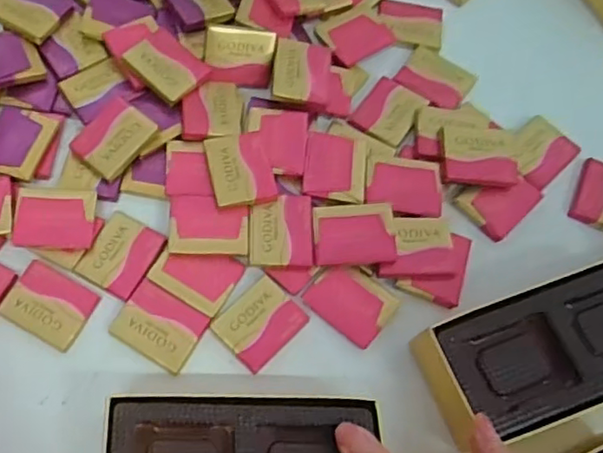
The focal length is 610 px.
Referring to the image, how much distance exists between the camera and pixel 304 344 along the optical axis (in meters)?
0.300

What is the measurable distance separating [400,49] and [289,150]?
0.337 ft

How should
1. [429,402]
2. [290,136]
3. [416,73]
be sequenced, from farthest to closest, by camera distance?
[416,73]
[290,136]
[429,402]

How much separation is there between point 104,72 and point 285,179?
119 millimetres

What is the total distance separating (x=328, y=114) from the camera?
35.3 cm

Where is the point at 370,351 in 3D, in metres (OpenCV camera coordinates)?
(0.032, 0.061, 0.303)

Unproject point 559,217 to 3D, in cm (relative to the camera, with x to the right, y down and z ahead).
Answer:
(13.6, -0.4, 35.4)

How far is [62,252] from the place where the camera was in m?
0.293

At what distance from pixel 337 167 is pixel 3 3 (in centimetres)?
21.2

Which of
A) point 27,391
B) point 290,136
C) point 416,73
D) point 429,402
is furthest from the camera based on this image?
point 416,73

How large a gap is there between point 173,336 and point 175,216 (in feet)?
0.203

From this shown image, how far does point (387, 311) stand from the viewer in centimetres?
31.0

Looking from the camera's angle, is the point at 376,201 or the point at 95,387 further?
the point at 376,201

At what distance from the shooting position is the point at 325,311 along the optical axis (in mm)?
307

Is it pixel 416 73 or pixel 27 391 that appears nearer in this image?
pixel 27 391

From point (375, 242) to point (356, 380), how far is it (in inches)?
2.70

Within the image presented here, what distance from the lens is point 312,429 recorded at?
0.258 m

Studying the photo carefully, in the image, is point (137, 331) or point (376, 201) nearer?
point (137, 331)

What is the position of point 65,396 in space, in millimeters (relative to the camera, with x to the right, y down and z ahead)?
(-109, 79, 269)

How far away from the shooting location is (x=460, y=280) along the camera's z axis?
12.82 inches

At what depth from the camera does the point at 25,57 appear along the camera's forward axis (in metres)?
0.326

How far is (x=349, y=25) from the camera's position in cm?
37.7

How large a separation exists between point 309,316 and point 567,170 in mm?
174
